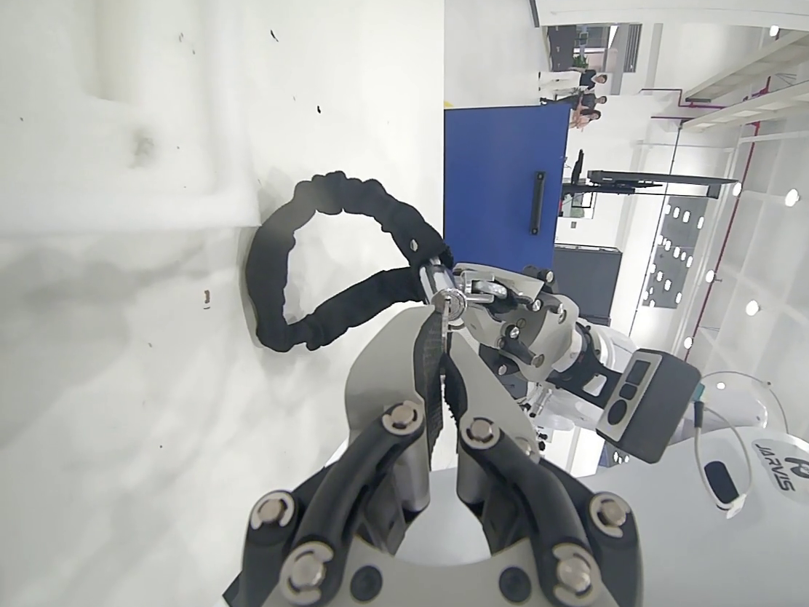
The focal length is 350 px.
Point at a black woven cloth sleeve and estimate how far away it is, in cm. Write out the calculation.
Location: (342, 193)
Edge pixels: (300, 182), (367, 320)
Size in the image = √((367 − 300)² + (320 − 182)²) = 153 px
Actual size ≈ 10.9 cm
Distance from the camera = focal length × actual size / size in the image = 350 × 10.9 / 153 = 24.9 cm
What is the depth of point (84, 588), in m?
0.155
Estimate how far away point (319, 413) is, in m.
0.349
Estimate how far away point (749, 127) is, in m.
5.261
